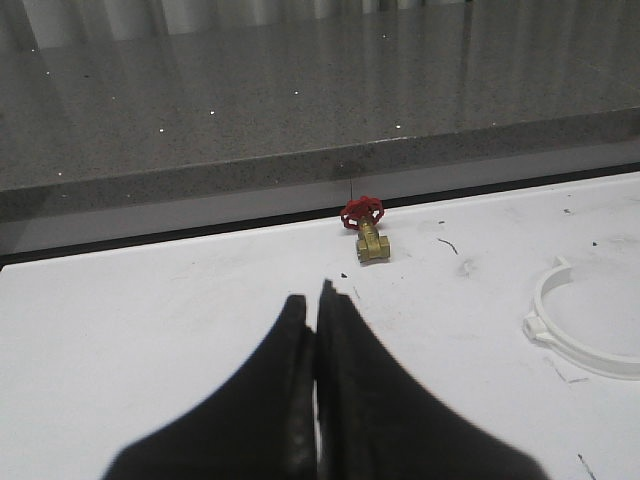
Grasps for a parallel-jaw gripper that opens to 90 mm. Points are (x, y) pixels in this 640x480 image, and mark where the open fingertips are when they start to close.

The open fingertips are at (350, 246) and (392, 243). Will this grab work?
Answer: Yes

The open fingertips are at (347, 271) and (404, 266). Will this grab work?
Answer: No

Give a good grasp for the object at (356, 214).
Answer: [[335, 246], [399, 241]]

